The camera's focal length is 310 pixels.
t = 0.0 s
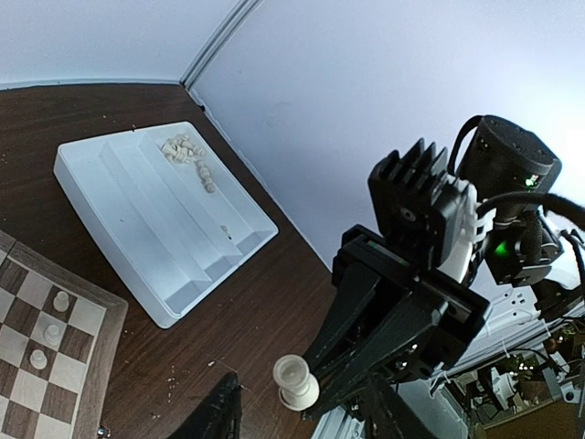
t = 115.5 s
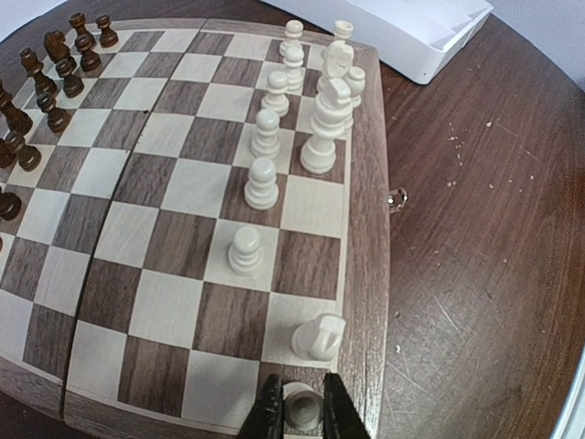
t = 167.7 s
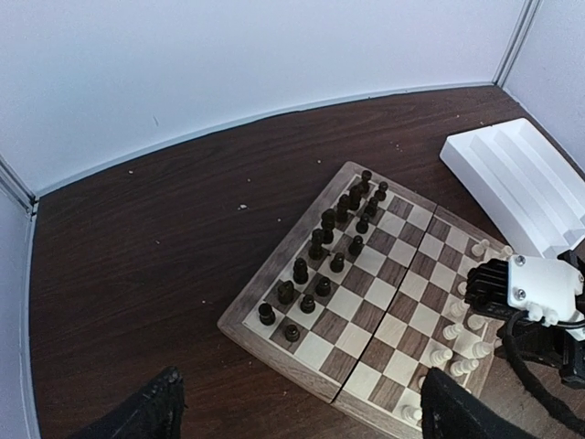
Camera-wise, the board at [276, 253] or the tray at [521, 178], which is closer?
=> That's the board.
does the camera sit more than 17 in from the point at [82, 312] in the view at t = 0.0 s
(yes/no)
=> No.
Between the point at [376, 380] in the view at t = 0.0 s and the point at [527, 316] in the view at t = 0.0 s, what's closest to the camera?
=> I'd say the point at [376, 380] in the view at t = 0.0 s.
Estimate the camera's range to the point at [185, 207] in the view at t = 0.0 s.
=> 18.0 in from the camera.
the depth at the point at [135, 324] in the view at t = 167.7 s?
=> Roughly 12.7 in from the viewpoint.
